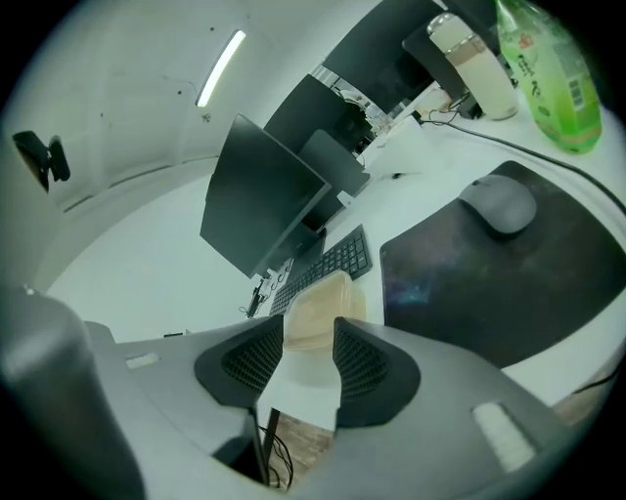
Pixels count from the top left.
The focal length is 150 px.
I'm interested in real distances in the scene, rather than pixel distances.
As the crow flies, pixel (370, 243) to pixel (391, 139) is 223 mm.
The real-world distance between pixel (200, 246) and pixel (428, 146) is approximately 1949 mm.
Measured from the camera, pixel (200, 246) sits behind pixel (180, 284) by 328 mm.
